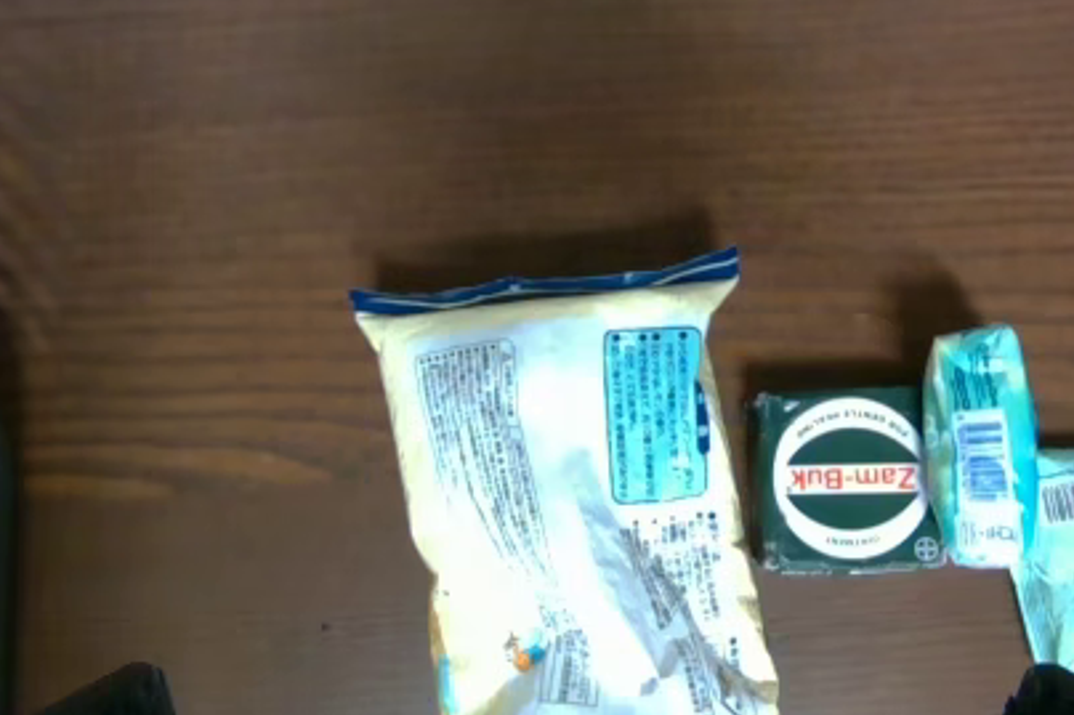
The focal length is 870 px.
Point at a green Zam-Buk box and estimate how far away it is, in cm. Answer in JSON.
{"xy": [838, 474], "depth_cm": 29.7}
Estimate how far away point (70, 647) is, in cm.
31.8
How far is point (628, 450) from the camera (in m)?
0.29
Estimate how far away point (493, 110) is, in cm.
33.9
